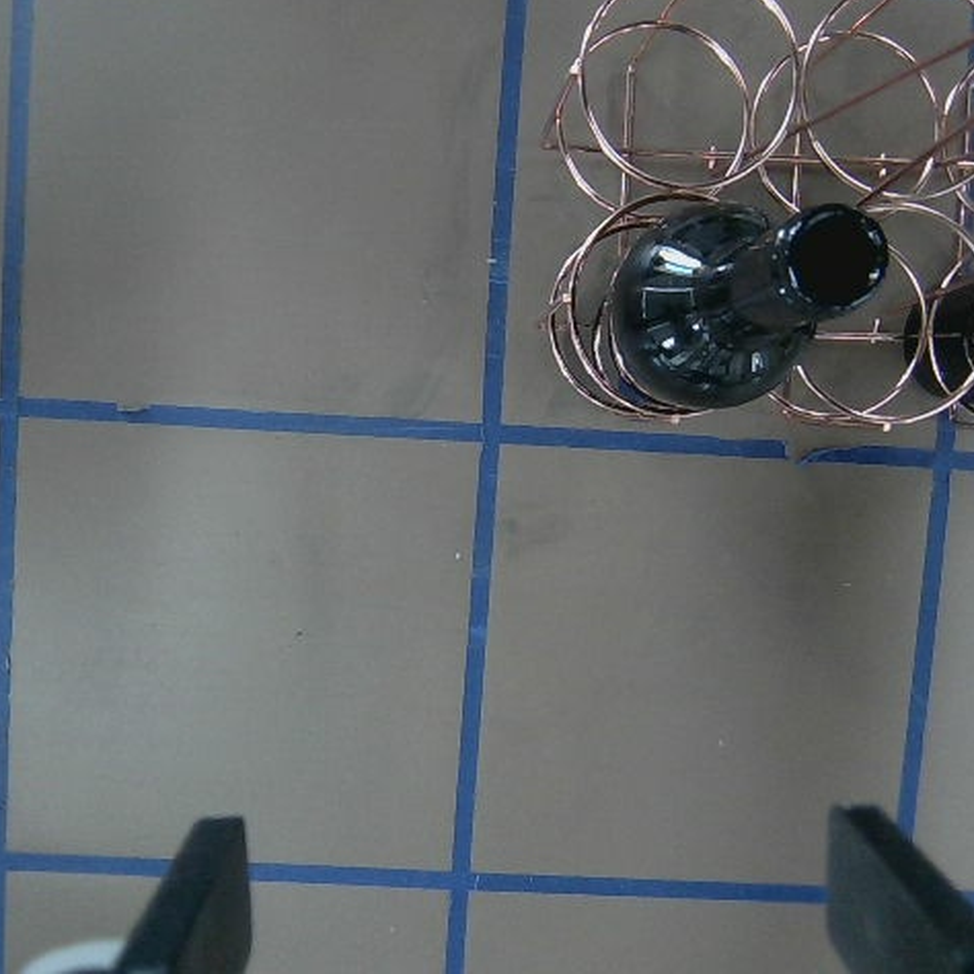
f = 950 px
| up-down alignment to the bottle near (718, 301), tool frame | up: 0.10 meters |
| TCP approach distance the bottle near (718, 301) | 0.14 meters |
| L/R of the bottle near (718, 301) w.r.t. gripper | right |
